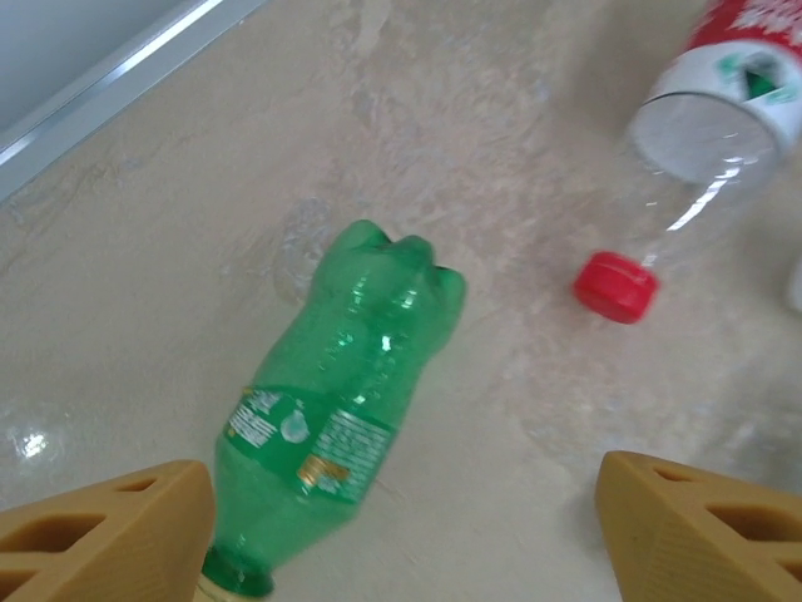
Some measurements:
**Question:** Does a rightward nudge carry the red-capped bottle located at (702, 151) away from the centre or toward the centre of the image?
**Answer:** away from the centre

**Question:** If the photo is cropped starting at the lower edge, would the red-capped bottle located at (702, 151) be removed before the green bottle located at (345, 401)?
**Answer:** no

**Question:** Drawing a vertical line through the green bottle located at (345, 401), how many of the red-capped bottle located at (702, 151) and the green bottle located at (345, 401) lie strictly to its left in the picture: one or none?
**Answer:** none

